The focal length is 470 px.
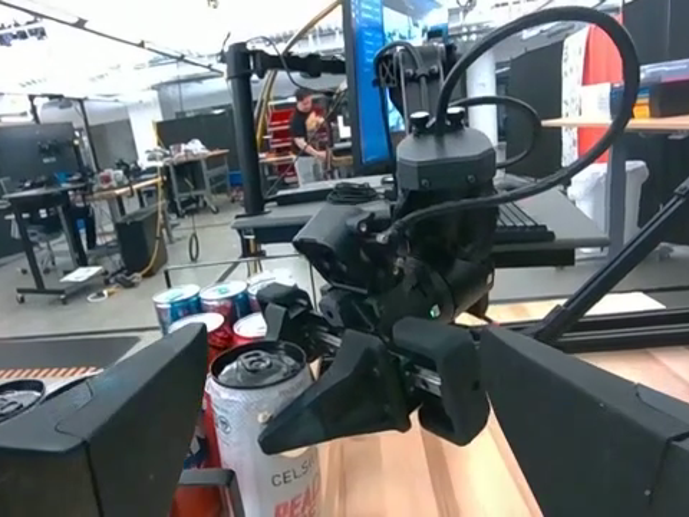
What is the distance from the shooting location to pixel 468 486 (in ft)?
1.43

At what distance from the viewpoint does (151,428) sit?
0.239 ft

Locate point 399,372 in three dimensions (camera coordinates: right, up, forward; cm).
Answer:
(2.8, -5.9, 24.5)

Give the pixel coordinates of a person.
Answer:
(306, 129)

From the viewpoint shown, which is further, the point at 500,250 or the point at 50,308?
the point at 50,308

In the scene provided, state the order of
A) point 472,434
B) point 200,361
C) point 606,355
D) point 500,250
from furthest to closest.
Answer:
point 500,250 → point 606,355 → point 472,434 → point 200,361

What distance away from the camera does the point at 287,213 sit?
1.10m

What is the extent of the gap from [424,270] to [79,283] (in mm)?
4251

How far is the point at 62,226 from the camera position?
4.10 m

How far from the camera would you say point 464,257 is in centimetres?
32.5

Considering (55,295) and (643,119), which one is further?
(55,295)

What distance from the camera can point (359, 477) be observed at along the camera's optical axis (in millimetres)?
457

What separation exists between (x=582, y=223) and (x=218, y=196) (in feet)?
19.37

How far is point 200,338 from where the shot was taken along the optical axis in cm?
9.6

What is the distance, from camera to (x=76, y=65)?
5158 millimetres

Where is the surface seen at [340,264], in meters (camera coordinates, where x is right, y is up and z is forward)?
(-0.003, -0.004, 0.278)

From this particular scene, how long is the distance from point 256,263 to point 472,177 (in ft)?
3.13

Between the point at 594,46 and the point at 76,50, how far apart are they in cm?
523.3
